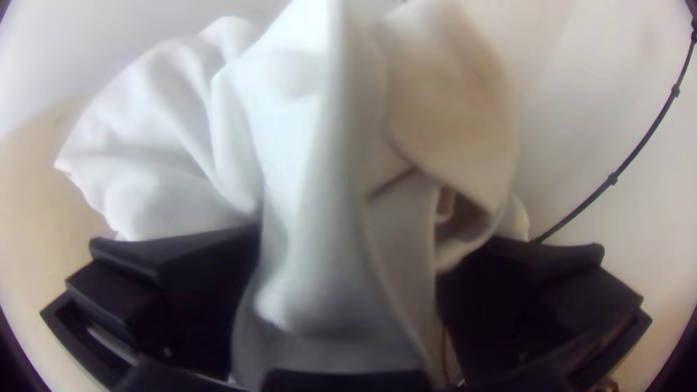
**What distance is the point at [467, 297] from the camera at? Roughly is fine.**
Approximately 7 centimeters.

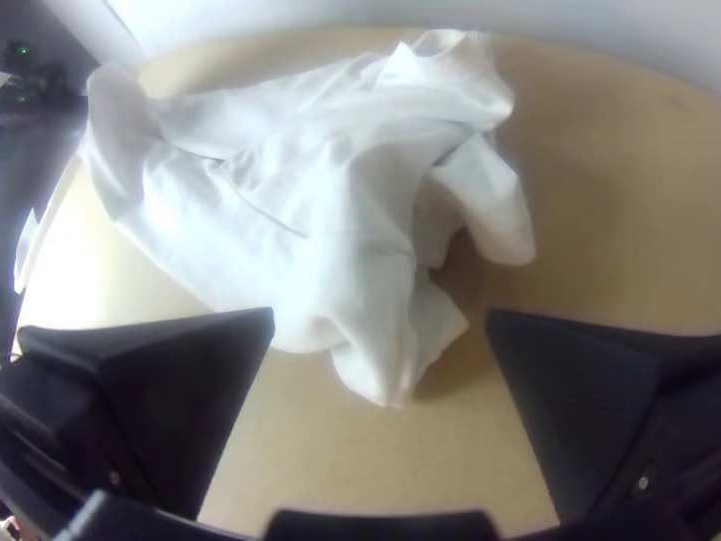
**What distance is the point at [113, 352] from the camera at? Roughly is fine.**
Approximately 5 centimeters.

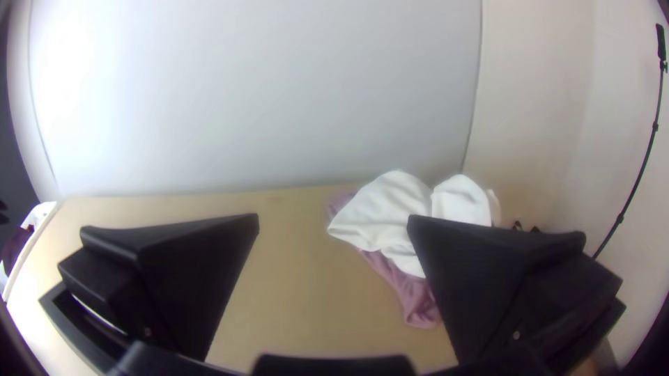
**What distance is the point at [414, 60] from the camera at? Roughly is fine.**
Approximately 57 centimeters.

